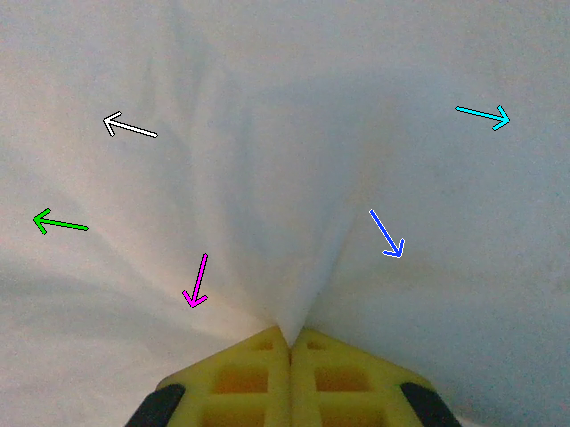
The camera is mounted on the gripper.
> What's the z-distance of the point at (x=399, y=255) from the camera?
0.086 m
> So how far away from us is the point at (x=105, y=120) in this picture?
0.089 m
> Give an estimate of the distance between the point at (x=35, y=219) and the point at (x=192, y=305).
0.051 m
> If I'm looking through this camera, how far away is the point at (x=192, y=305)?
0.097 m
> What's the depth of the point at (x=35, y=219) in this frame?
0.097 m
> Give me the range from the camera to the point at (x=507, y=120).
0.076 m
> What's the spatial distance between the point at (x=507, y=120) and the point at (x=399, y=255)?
0.039 m
